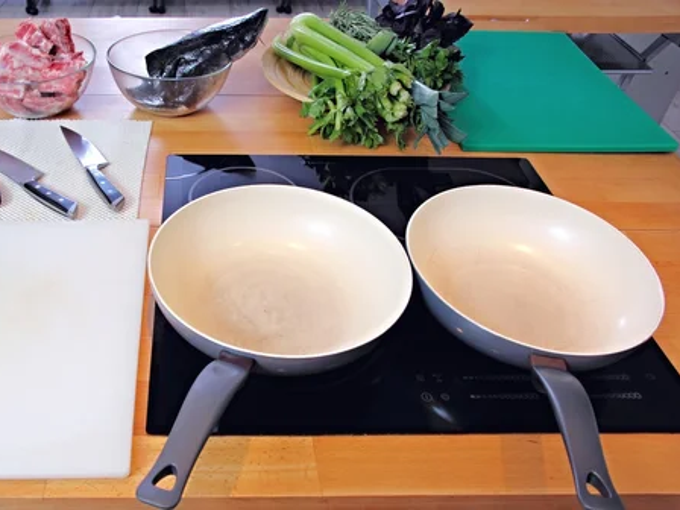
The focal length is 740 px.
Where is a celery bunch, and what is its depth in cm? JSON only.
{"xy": [348, 84], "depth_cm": 119.2}
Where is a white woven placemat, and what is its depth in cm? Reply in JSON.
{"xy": [22, 147], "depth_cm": 119.1}
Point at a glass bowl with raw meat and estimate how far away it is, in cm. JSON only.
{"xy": [34, 69], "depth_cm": 125.6}
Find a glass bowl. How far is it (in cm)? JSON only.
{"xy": [37, 88], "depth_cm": 123.4}
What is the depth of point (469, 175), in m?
1.17
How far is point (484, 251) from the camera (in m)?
0.99
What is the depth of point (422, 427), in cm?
81.7
